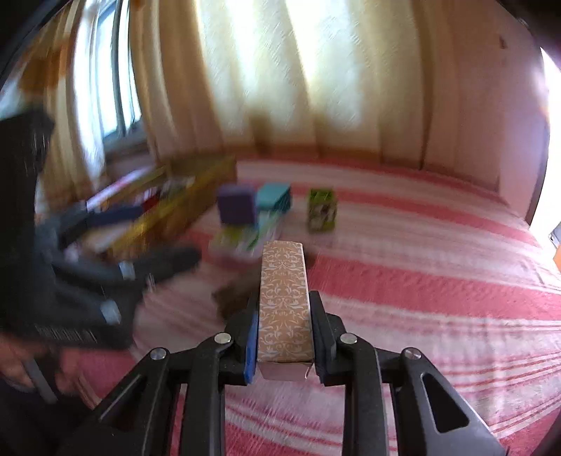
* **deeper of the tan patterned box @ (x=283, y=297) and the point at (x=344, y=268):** The point at (x=344, y=268).
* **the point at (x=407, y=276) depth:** 18.2 cm.
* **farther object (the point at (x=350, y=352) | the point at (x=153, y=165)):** The point at (x=153, y=165).
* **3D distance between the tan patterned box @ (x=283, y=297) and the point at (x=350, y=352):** 4.6 cm.
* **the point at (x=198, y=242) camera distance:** 24.6 cm.
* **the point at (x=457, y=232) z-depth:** 23.1 cm.
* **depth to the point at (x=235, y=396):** 11.0 cm.
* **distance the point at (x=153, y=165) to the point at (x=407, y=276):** 80.9 cm.
